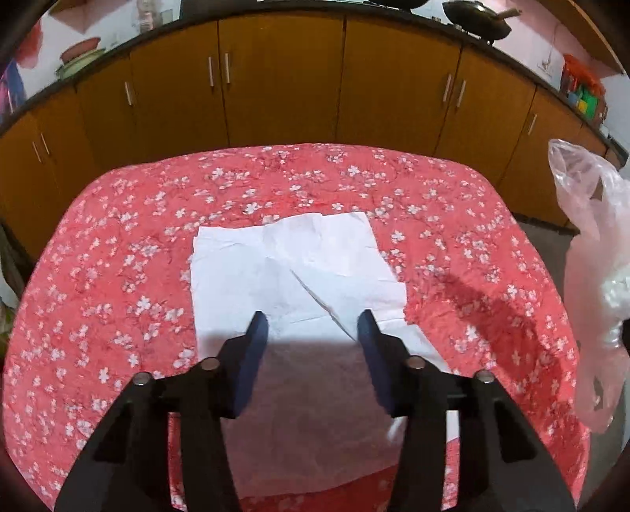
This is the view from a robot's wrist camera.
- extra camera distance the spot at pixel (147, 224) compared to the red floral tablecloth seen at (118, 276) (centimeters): 3.3
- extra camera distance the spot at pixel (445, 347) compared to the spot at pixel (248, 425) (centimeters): 2.7
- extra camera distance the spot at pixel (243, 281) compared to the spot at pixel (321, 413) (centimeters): 4.1
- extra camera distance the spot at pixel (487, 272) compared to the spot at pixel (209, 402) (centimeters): 9.6
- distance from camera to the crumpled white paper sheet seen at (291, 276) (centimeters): 14.1
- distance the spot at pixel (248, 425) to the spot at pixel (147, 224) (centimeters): 17.2
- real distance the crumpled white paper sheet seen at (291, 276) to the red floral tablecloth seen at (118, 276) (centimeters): 13.2
